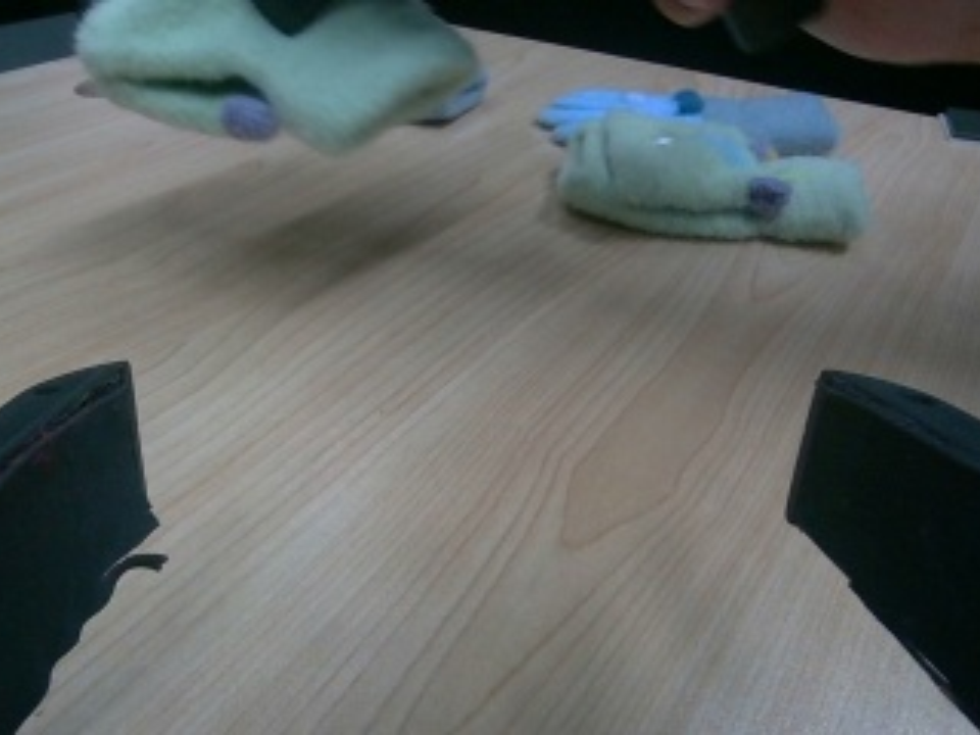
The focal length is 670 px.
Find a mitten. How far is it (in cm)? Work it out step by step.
Position in the image: (669, 176)
Opposite edges: (566, 164), (864, 199)
Size in the image = sqrt((864 - 566)^2 + (199 - 164)^2) = 300 px
Physical size ≈ 11.1 cm
Distance from the camera = focal length * physical size / size in the image = 670 * 11.1 / 300 = 24.8 cm
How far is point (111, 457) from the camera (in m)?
0.08
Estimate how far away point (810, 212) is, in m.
0.25
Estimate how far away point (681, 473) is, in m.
0.17
